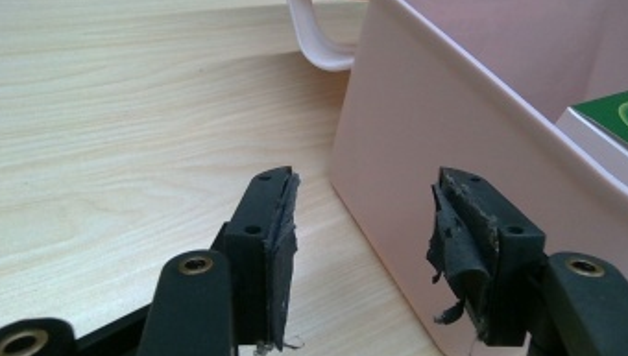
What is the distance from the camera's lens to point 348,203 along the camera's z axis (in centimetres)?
23.8

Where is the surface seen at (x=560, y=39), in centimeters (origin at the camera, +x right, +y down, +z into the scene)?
(17.2, -9.7, 27.1)

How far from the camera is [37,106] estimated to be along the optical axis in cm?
26.2

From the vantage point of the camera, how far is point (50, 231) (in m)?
0.205

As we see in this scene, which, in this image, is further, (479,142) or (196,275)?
(479,142)

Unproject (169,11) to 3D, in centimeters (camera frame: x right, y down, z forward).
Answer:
(-13.0, -15.0, 36.8)

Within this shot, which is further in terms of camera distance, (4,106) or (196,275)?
(4,106)

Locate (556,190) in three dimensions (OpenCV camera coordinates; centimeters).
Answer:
(7.2, 0.4, 11.5)

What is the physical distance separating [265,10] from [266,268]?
376 mm

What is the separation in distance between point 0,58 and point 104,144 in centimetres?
11.6

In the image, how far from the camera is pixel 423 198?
0.568 ft

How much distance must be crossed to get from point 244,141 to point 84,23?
0.184 meters

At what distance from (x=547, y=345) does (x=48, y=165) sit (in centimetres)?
25.5

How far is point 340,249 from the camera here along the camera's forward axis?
0.224m

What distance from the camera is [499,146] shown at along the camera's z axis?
12.9cm

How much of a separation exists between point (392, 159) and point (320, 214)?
68 millimetres

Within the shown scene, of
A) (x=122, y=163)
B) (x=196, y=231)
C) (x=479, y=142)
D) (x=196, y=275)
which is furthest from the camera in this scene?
(x=122, y=163)

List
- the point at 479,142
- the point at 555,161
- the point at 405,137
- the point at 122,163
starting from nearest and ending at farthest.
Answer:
1. the point at 555,161
2. the point at 479,142
3. the point at 405,137
4. the point at 122,163

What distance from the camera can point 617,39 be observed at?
0.266 meters

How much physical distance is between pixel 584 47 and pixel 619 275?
281mm

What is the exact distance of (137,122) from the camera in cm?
26.6

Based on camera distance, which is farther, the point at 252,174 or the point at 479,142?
the point at 252,174

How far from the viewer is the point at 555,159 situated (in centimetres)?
11.2
